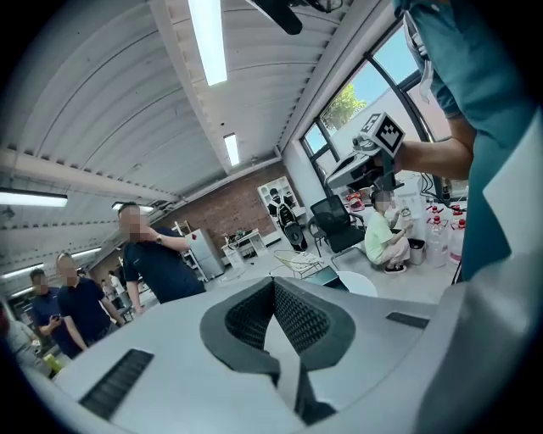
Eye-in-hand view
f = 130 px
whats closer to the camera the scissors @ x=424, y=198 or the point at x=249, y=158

I can't tell, because I don't see any scissors.

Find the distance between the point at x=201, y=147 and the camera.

246 cm from the camera.

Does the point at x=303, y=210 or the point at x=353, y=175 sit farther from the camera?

I think the point at x=303, y=210.

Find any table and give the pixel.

x=364, y=282

